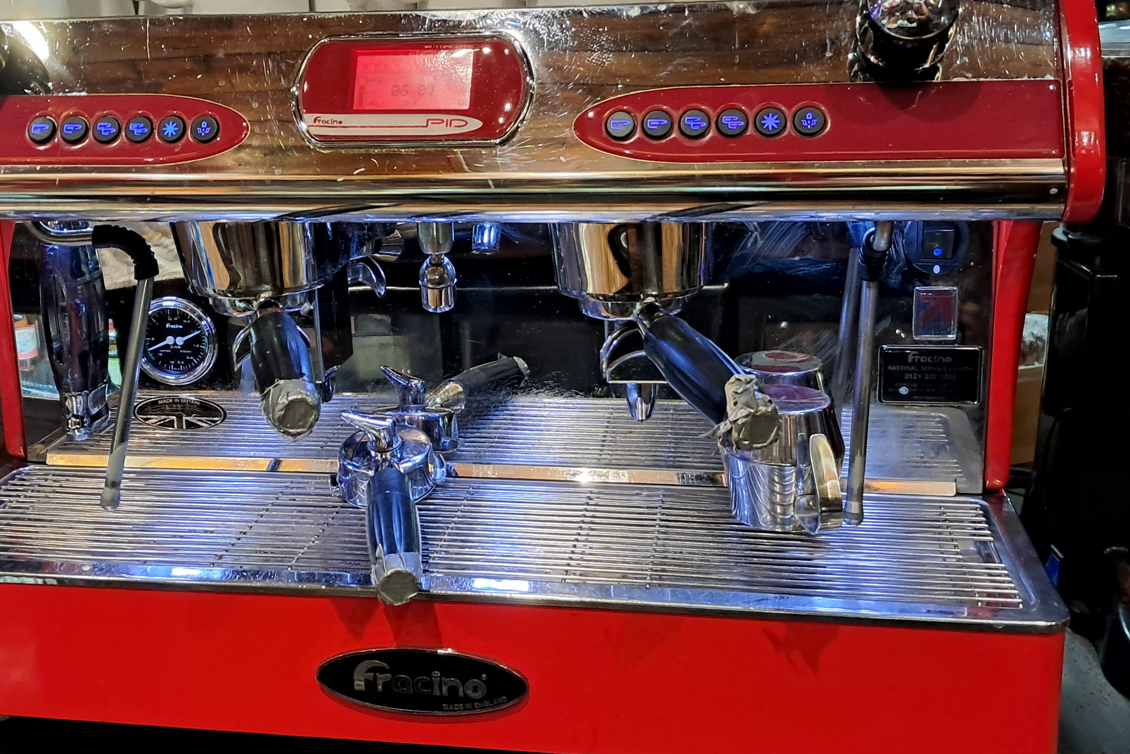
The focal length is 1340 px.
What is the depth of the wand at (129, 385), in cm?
88.5
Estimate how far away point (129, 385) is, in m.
0.863
